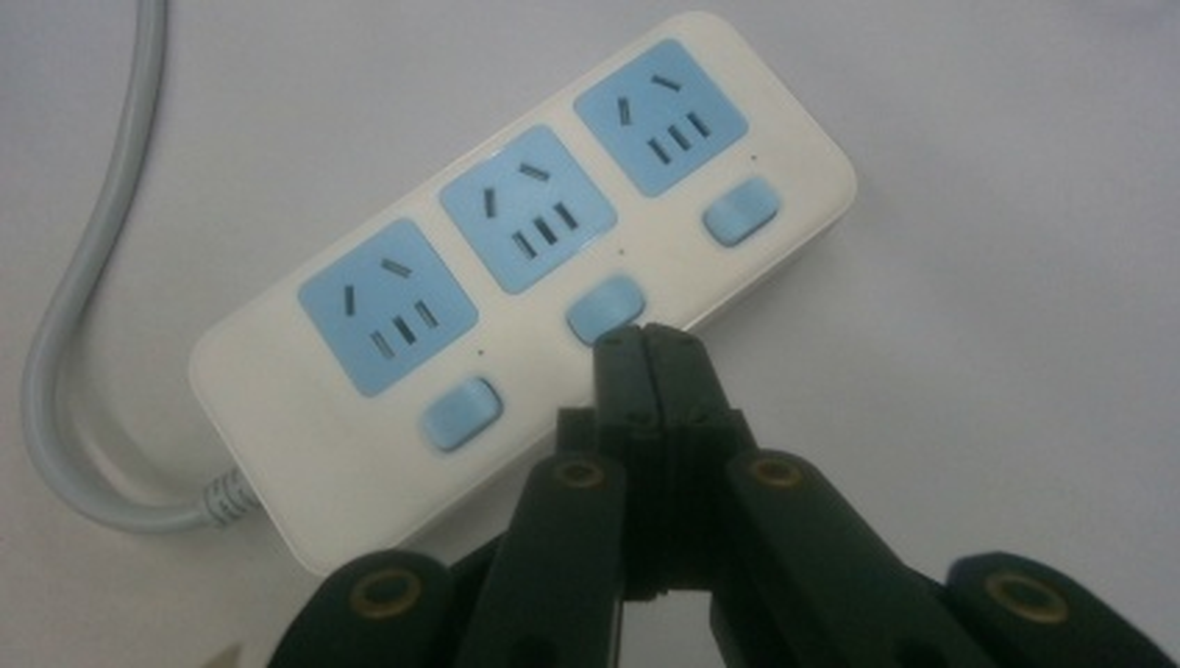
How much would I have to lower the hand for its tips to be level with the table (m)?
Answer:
0.061
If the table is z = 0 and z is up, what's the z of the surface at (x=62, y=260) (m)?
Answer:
0.000
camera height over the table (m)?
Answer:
0.173
